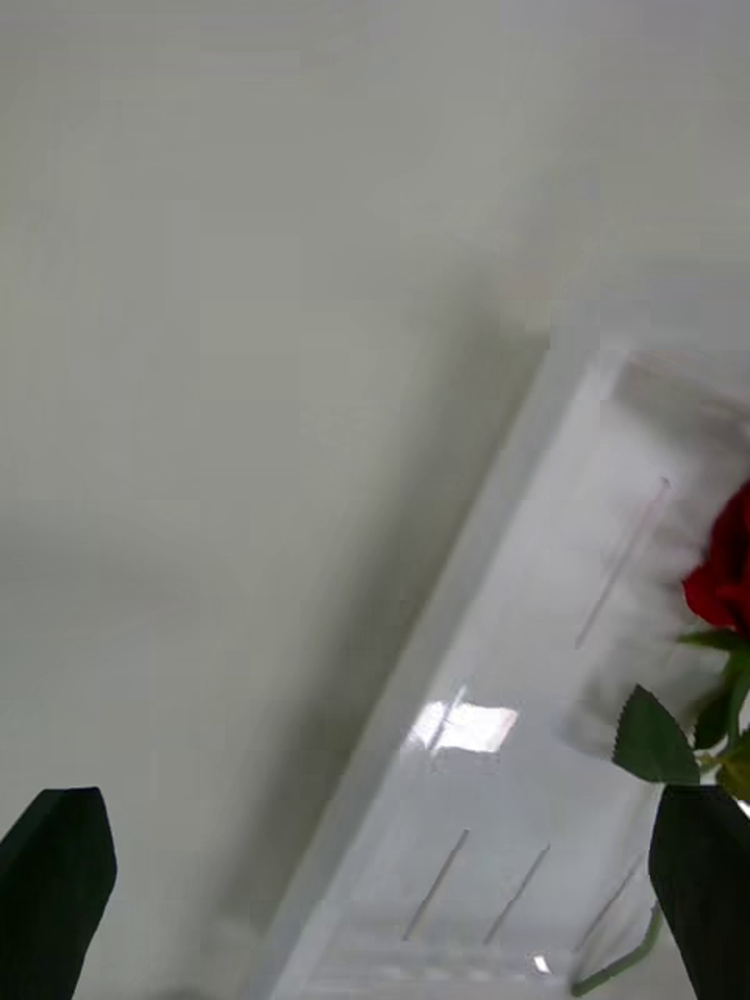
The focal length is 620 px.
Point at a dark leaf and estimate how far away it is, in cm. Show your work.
Location: (647, 741)
Edges: (641, 777), (675, 721)
Apparent span = √((675 − 641)² + (777 − 721)²) = 66 px
Real span ≈ 2.9 cm
Distance = focal length × real span / apparent span = 620 × 2.9 / 66 = 27.2 cm
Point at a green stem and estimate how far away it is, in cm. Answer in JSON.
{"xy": [621, 963], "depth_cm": 33.1}
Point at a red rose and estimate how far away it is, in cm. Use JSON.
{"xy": [722, 588], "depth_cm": 22.5}
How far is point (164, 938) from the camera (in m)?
0.27
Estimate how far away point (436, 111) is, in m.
0.17
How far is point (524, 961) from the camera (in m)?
0.32
